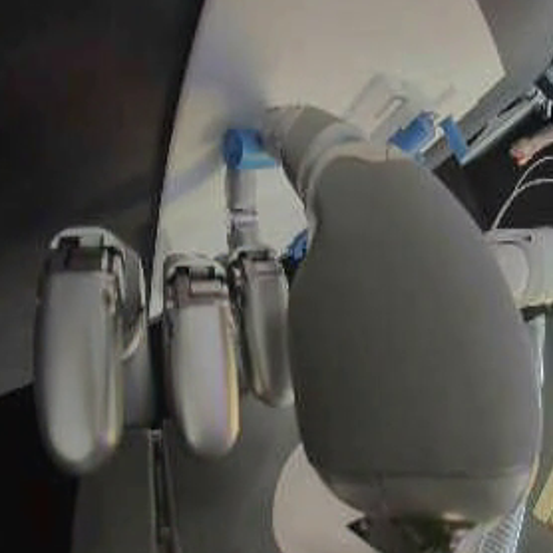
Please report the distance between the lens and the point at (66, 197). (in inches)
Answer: Around 3.8 inches
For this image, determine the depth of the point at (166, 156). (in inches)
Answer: Around 4.4 inches
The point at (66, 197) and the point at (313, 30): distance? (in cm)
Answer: Around 11.7 centimetres
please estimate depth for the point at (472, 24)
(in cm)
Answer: Around 11.0 centimetres
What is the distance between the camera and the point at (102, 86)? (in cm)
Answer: Around 6.6 centimetres
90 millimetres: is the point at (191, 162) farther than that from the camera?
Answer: Yes
